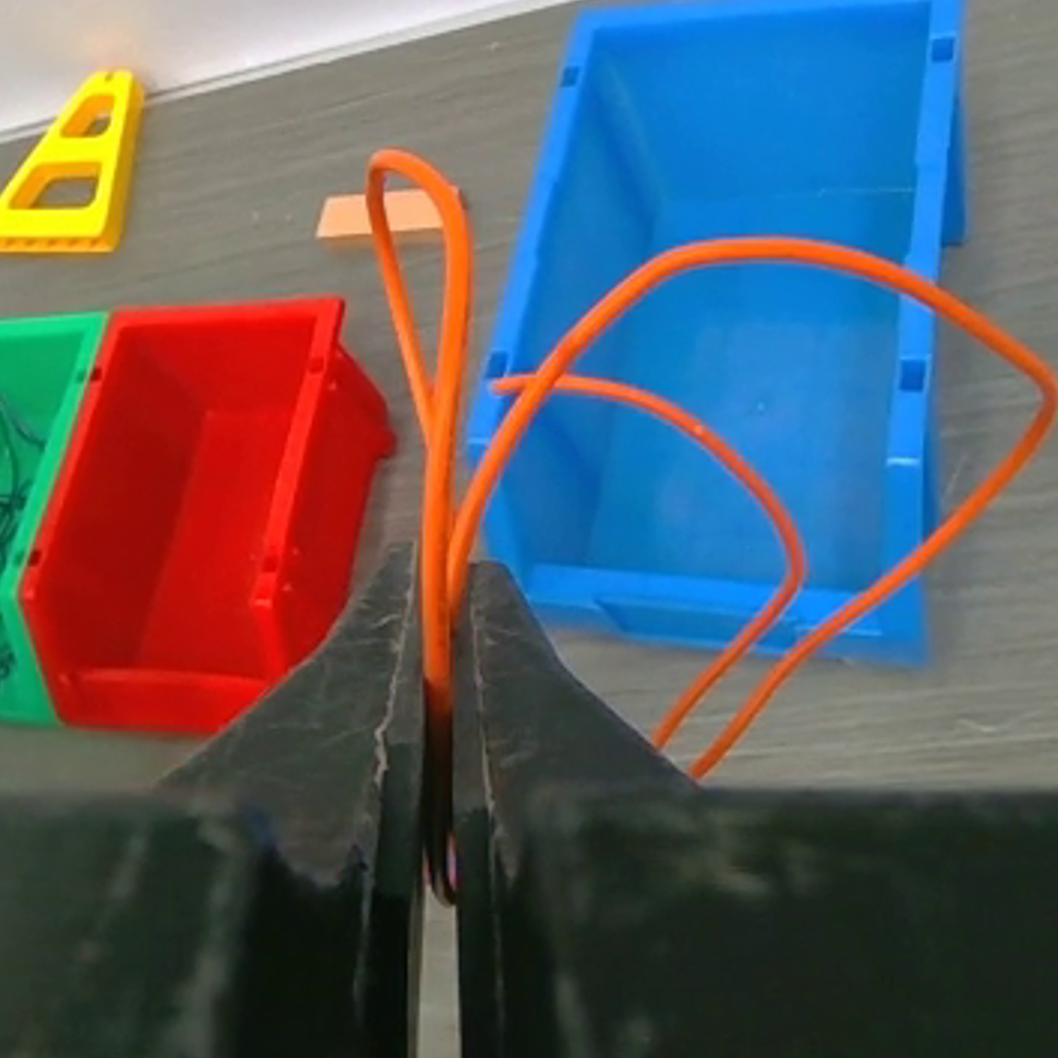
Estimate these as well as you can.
To push the red bin near (193, 561) off the nearer of the photo's left and right edges, which side of it do I poke, left or right?
Right.
If this photo were placed immediately to the right of another photo, would the red bin near (193, 561) be closer to the join than to this photo's outer edge?
Yes.
Where should a text box go to avoid covering the blue bin near (756, 109), left or right?
Left.
